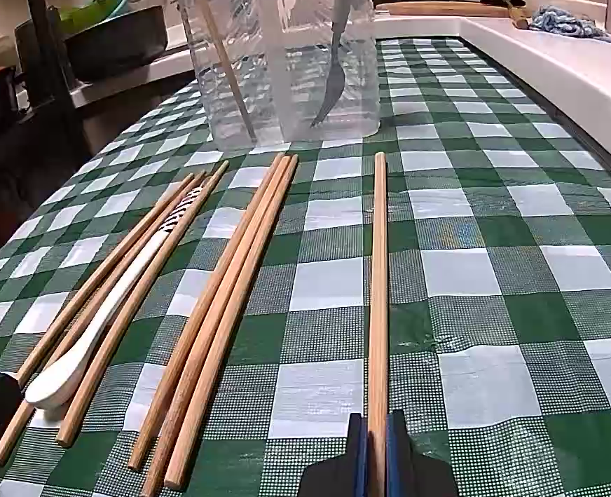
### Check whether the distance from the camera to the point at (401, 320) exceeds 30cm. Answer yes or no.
no

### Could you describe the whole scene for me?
Several wooden chopsticks and a white spoon with a dark-striped handle lie on a green and white checked cloth, with one chopstick set apart between the gripper's dark jaws. Behind them stands a clear plastic container with a few utensils in it. A dark bowl or pan sits at the upper left, and a pale ledge runs along the right side.

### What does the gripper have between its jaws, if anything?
A single wooden chopstick lies between its jaws.

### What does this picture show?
It shows a gripper at a checked tablecloth laid with wooden chopsticks and a white spoon, in front of a clear utensil container.

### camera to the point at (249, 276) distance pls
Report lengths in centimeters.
19.6cm

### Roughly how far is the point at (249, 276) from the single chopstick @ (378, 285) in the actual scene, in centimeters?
6.1cm

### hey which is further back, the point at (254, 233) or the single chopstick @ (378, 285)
the point at (254, 233)

